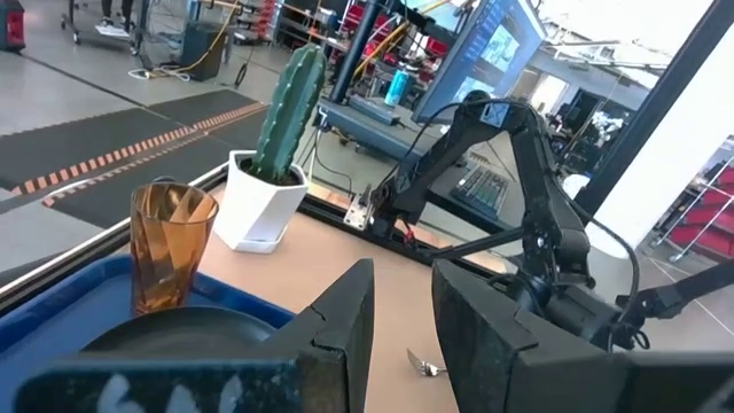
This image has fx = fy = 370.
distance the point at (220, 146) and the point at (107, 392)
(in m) Roughly 3.169 metres in a straight line.
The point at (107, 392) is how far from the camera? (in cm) The camera is 3.5 centimetres from the point at (107, 392).
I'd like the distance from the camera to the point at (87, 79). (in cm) Looks like 306.3 centimetres.
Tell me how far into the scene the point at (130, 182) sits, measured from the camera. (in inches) The point at (130, 182) sits about 83.5 inches away.
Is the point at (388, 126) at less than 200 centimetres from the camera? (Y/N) Y.
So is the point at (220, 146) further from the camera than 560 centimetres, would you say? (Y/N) N.
